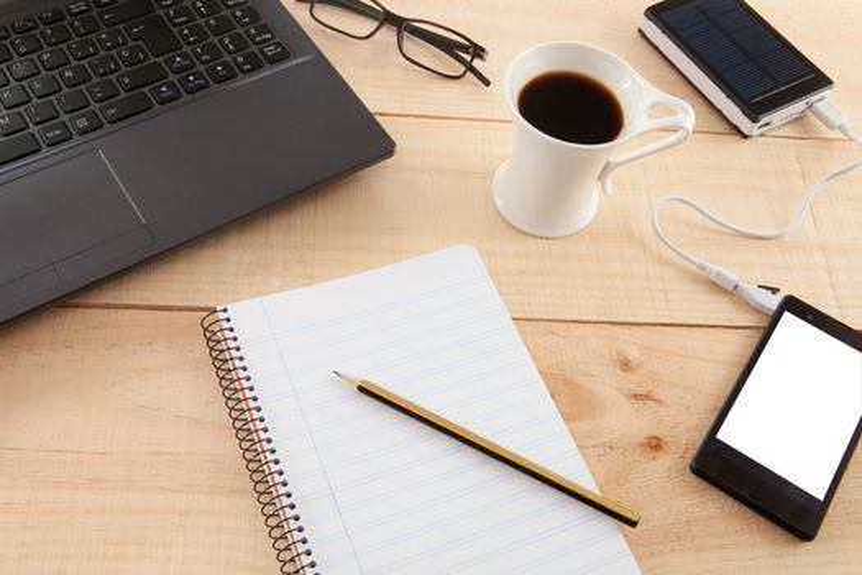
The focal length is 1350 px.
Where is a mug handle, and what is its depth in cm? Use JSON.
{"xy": [654, 125], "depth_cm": 68.2}
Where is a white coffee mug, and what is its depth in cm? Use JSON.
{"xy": [567, 166], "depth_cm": 70.1}
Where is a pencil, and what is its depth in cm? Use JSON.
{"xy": [495, 450], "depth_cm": 65.9}
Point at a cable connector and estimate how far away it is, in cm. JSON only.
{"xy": [746, 291], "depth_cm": 73.3}
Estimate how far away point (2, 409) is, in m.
0.660
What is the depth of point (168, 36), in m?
0.745
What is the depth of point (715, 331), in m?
0.727
